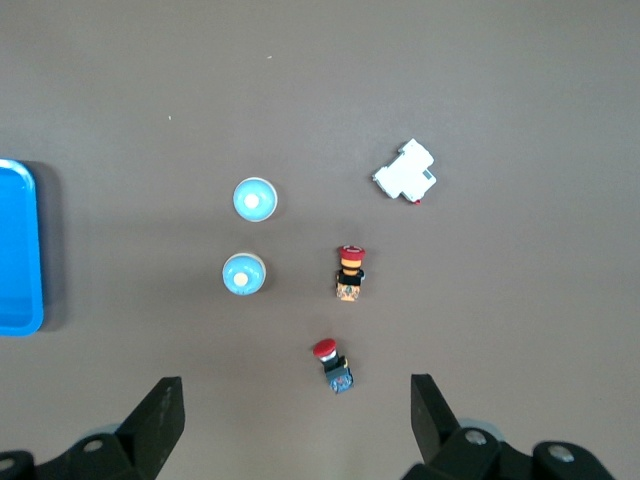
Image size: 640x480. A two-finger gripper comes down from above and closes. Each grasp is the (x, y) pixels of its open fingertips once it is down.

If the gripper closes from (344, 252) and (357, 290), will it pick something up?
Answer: No

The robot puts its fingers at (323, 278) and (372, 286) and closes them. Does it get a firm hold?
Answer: Yes

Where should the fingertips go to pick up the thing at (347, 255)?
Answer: [[332, 270], [369, 273]]

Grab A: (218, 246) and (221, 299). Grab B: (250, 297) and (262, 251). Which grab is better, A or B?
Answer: B

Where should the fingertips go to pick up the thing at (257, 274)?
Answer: [[224, 254], [266, 288]]

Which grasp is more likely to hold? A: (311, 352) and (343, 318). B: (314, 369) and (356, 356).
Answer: B

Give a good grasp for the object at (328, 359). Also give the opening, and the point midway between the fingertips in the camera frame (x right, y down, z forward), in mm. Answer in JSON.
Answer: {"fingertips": [[318, 370], [351, 355]], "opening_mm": 58, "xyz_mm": [20, 191, 609]}

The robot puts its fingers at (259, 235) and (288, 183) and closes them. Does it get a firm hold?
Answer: No

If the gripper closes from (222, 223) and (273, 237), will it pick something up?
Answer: No

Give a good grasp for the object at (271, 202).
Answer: [[246, 172], [266, 224]]

